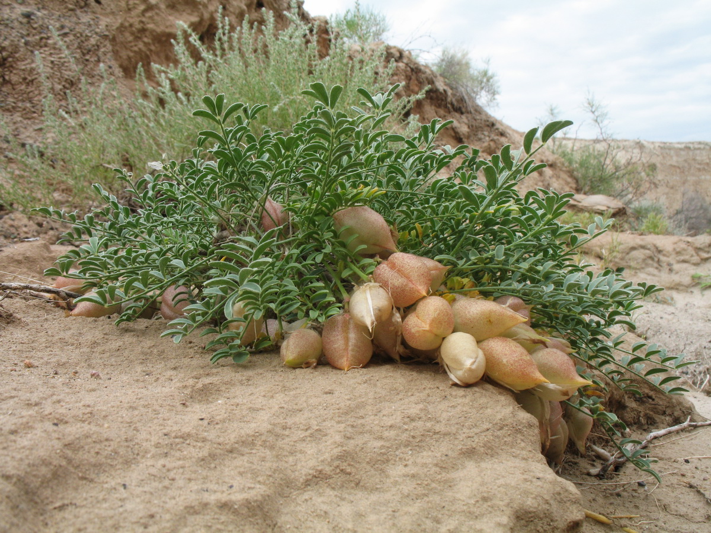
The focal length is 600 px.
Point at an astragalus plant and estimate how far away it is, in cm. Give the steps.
Location: (406, 247)
Opposite edges: (43, 207), (680, 362)
Apparent size = sqrt((680 - 43)^2 + (362 - 207)^2) = 656 px
Actual size ≈ 43.0 cm
Distance from the camera = focal length * actual size / apparent size = 600 * 43.0 / 656 = 39.3 cm
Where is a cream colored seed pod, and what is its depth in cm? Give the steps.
Location: (462, 358)
Opposite edges: (451, 334), (473, 382)
Apparent size = sqrt((473 - 451)^2 + (382 - 334)^2) = 53 px
Actual size ≈ 3.0 cm
Distance from the camera = focal length * actual size / apparent size = 600 * 3.0 / 53 = 34.0 cm
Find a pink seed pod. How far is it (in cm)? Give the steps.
Location: (483, 317)
Opposite edges: (454, 314), (525, 321)
Apparent size = sqrt((525 - 454)^2 + (321 - 314)^2) = 71 px
Actual size ≈ 4.1 cm
Distance from the camera = focal length * actual size / apparent size = 600 * 4.1 / 71 = 34.6 cm
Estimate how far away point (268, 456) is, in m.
0.277
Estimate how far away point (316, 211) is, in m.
0.377
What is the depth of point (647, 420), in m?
0.517
